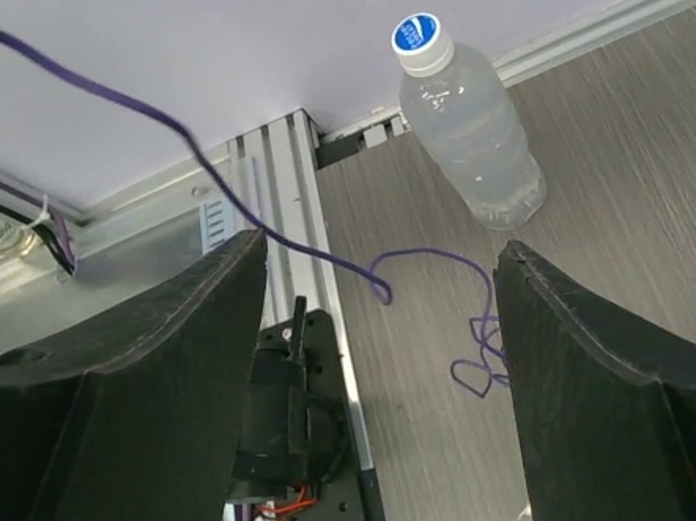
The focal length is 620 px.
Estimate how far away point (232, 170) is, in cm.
62.7
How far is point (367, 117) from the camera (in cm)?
63.0
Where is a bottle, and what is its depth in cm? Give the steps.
Position in the image: (459, 109)
Edges: (423, 144), (508, 97)
Apparent size = √((508 − 423)² + (144 − 97)²) = 97 px
Actual size ≈ 6.1 cm
Distance from the camera = focal length × actual size ÷ apparent size = 620 × 6.1 ÷ 97 = 39.0 cm
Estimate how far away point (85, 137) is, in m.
0.596
